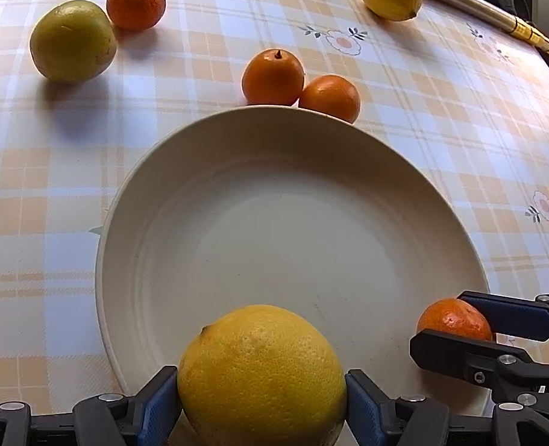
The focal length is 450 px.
* **less depth (the plate near x=292, y=201 vs the large yellow lemon near x=263, y=388):** The large yellow lemon
* **camera-to-point at x=124, y=63 distance:** 9.8 in
* **distance the large yellow lemon near x=263, y=388 to the plate near x=292, y=201:** 5.2 in
* **depth to the point at x=483, y=58:** 17.3 in
* **distant one of the point at x=147, y=411, the point at x=138, y=227:** The point at x=138, y=227
* **camera-to-point at x=92, y=263 distance:** 7.2 in
